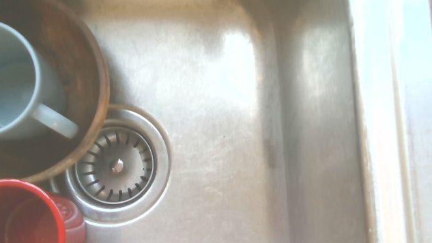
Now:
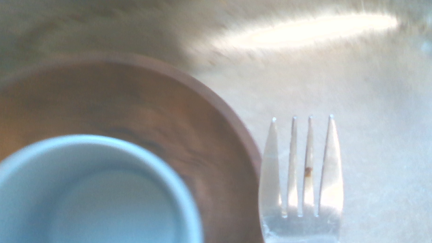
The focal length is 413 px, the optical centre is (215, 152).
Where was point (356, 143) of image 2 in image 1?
[184, 70]
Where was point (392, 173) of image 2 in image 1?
[203, 91]
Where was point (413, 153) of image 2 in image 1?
[219, 80]
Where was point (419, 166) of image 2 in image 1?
[221, 89]
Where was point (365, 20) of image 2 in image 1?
out of view
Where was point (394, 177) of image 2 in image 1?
[204, 94]
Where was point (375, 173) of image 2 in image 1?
[193, 90]
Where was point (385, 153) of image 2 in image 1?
[201, 78]
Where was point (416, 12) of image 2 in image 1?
out of view
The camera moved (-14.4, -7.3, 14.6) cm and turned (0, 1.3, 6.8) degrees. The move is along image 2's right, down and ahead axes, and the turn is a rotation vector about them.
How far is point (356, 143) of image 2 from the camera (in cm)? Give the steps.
Same point in image 1: (184, 70)
Lens distortion: small
Corrected for the turn = (184, 70) rotated by (0, -1.3, -6.8) degrees = (165, 75)
Disparity in x = 165 - 356 = -191 px
Pixels from centre = 165 - 215 = -50 px
Depth = (focal length * move right - pixels from centre * move ahead) / disparity = (413 * (-14.4) - (-50) * 14.6) / (-191) = (-5947.2 - (-730)) / (-191) = -5217.2 / (-191) = 27.3 cm
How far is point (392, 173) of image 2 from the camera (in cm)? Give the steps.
Same point in image 1: (203, 91)
Lens distortion: small
Corrected for the turn = (203, 91) rotated by (0, -1.3, -6.8) degrees = (186, 93)
Disparity in x = 186 - 392 = -206 px
Pixels from centre = 186 - 215 = -29 px
Depth = (focal length * move right - pixels from centre * move ahead) / disparity = (413 * (-14.4) - (-29) * 14.6) / (-206) = (-5947.2 - (-423.4)) / (-206) = -5523.8 / (-206) = 26.8 cm
